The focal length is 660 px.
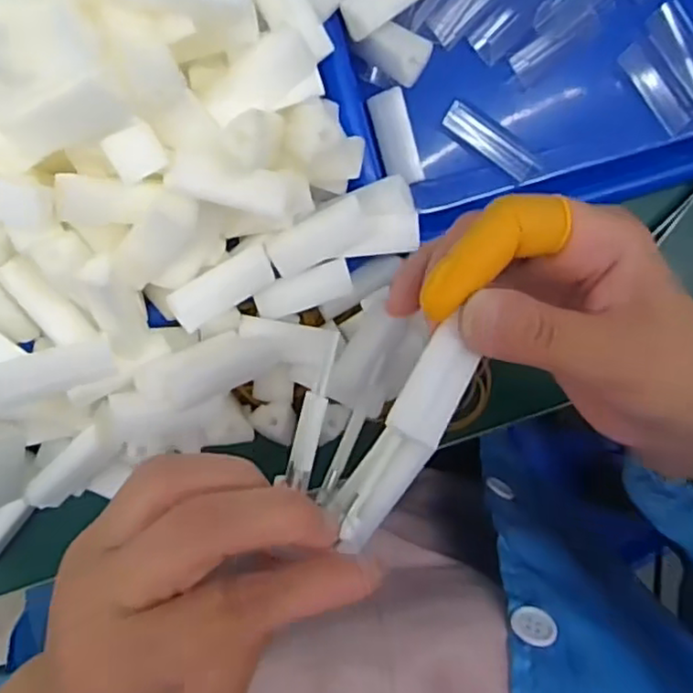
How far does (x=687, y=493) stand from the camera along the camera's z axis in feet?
0.913

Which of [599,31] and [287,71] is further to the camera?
[599,31]

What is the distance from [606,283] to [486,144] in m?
0.149

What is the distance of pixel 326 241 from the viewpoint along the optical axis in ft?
0.970

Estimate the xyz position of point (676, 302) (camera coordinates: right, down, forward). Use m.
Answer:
(0.113, -0.015, 0.226)

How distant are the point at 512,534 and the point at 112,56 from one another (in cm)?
30.7

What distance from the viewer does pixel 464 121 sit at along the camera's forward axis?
34.2 cm

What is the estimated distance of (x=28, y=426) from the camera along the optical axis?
0.296m

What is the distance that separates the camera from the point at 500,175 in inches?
13.62

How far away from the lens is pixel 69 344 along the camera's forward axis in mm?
270

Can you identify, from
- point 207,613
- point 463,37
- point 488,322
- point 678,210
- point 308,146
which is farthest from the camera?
point 678,210

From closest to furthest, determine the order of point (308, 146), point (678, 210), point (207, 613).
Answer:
point (207, 613) → point (308, 146) → point (678, 210)

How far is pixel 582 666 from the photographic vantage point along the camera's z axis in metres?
0.282

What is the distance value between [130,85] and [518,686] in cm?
27.4

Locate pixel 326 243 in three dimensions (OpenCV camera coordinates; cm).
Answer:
(-0.9, -4.6, 29.6)

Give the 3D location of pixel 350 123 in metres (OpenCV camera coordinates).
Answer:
(0.002, -0.105, 0.309)

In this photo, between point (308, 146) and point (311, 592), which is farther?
point (308, 146)

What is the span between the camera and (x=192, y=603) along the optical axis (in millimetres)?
179

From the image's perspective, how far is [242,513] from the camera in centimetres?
18.5

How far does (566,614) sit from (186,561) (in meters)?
0.205

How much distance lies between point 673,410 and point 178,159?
0.642ft

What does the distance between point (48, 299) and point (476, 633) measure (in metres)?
0.234
